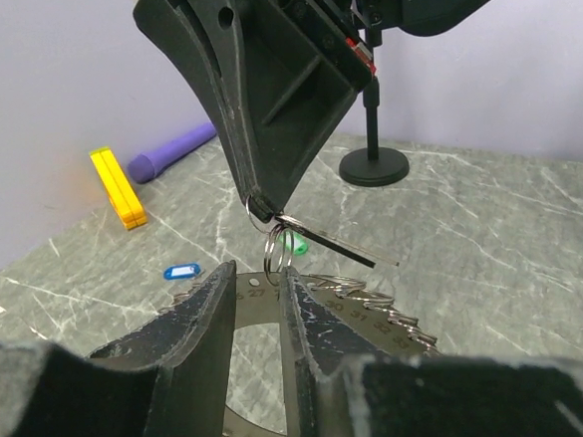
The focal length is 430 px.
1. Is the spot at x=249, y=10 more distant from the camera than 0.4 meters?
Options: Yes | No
No
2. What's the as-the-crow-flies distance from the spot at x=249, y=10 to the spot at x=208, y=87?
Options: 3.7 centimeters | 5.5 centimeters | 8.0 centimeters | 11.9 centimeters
3.7 centimeters
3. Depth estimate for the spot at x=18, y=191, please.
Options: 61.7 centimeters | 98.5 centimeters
61.7 centimeters
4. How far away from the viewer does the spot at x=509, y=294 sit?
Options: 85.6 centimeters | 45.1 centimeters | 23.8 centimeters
45.1 centimeters
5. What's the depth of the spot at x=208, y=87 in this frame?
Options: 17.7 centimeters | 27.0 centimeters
17.7 centimeters
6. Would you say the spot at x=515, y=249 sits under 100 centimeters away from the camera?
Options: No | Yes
Yes
